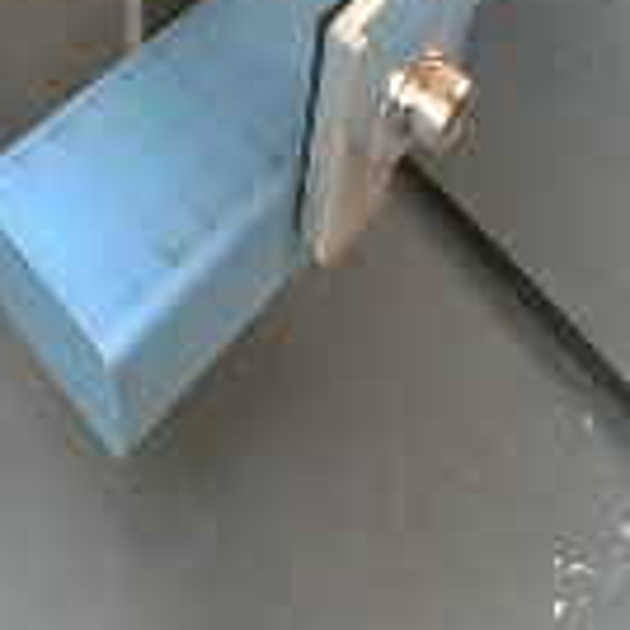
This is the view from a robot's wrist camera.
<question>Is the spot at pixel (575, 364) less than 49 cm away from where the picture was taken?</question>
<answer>Yes</answer>
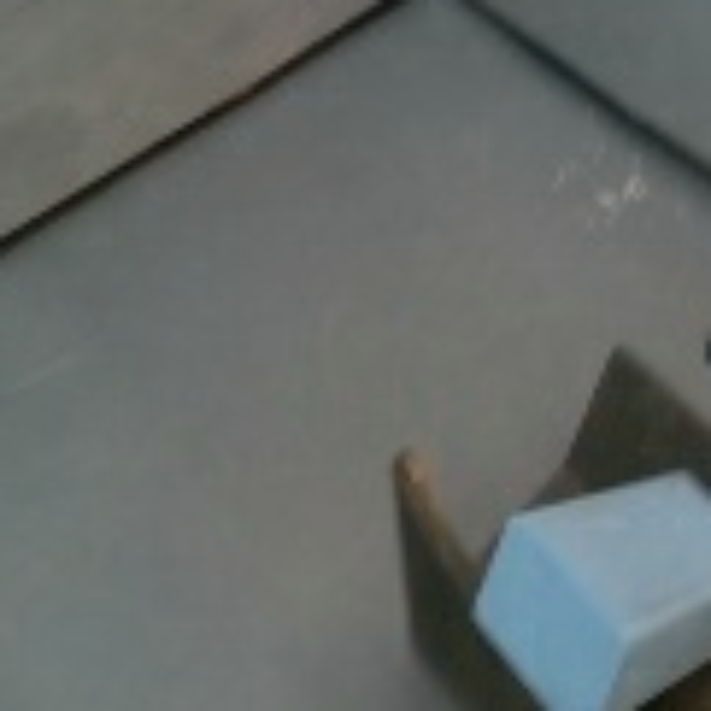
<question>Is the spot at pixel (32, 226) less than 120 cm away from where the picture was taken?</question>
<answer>Yes</answer>
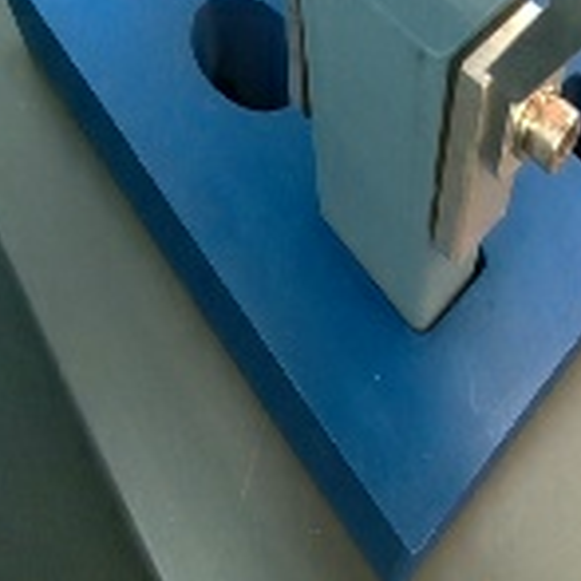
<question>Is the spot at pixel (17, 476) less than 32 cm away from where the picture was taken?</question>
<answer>Yes</answer>
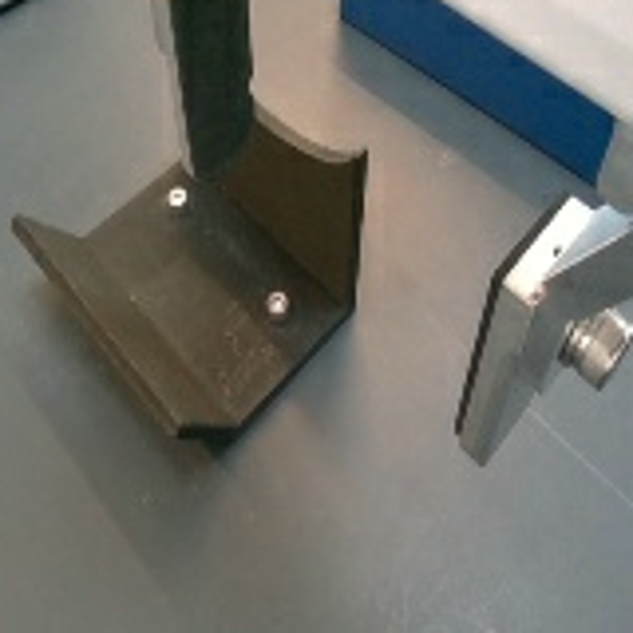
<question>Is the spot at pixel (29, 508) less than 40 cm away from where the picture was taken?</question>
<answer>Yes</answer>
